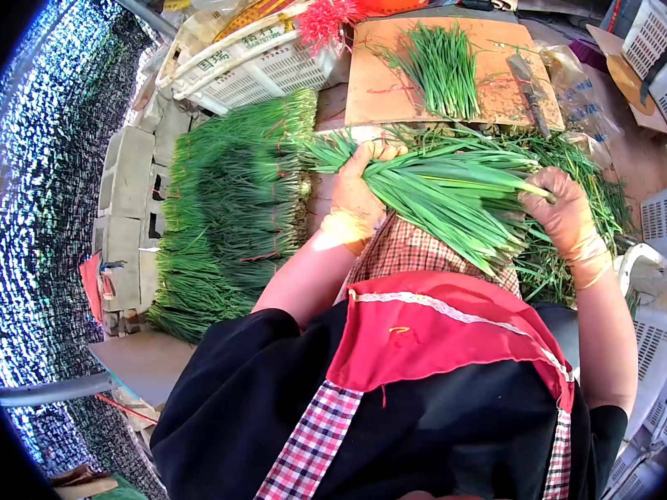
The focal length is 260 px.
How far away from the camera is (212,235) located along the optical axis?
0.952 meters

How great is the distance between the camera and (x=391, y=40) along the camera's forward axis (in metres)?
0.537

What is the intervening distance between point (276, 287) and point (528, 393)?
30.1 centimetres

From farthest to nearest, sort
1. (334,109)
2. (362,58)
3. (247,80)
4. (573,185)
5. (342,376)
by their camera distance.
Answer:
(334,109) → (247,80) → (362,58) → (573,185) → (342,376)

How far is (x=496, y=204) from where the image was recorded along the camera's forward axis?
294 mm

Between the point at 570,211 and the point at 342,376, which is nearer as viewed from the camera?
the point at 342,376

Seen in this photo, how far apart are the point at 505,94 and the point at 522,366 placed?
0.602 metres

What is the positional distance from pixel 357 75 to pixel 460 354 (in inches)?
27.11

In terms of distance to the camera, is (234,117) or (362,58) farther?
(234,117)

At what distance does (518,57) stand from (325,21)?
520 mm

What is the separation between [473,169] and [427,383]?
23.0 centimetres

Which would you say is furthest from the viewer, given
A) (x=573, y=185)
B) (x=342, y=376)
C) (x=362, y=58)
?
(x=362, y=58)

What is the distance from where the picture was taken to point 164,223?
1052 millimetres

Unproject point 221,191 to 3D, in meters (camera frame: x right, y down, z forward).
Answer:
(-0.441, -0.223, 0.918)

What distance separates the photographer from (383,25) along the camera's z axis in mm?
545

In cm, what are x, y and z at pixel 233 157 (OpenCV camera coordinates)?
(-39.3, -35.1, 89.0)

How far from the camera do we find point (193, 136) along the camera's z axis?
997 millimetres

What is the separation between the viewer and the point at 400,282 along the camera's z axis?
228mm

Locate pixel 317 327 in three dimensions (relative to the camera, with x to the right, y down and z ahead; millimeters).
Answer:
(-14, 63, 203)

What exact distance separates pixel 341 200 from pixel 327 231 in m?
0.044

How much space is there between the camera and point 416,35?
1.595 ft

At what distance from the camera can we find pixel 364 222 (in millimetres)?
331
